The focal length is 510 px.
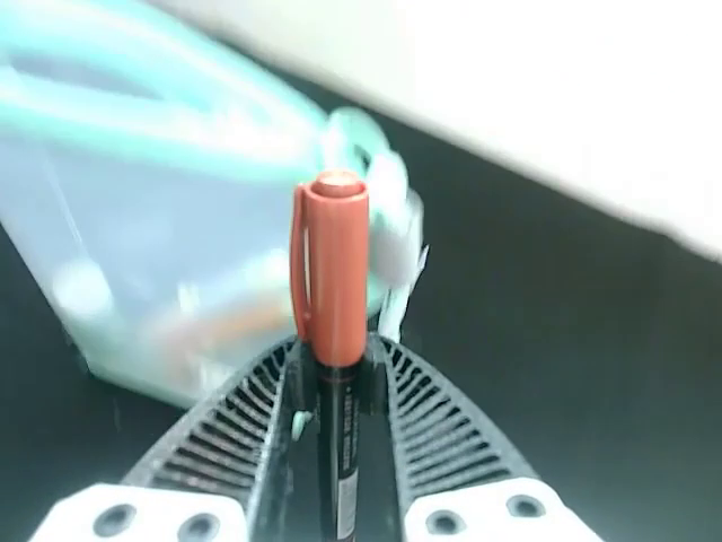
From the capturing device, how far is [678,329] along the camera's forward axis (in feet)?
1.243

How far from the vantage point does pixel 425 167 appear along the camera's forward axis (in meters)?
0.418

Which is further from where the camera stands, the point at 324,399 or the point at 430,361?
the point at 430,361

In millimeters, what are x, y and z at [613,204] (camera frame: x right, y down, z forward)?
(198, -55, 422)

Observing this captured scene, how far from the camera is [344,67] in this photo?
1.451 ft

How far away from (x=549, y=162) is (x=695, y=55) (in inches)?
4.89

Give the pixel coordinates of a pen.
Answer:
(333,260)

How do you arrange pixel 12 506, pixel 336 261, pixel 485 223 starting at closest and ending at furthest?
pixel 336 261 < pixel 12 506 < pixel 485 223

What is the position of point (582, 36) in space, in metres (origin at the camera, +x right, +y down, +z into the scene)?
(0.140, -0.157, 0.342)

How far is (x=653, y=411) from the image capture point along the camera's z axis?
1.121ft

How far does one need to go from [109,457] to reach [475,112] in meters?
0.351

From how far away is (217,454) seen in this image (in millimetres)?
93

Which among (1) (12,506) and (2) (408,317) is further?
(2) (408,317)

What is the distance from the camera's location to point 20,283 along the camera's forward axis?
30.9cm

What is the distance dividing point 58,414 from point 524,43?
0.375m

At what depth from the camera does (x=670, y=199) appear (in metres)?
0.399

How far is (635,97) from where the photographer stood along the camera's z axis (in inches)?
14.04

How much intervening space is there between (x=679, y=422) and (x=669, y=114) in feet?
0.690
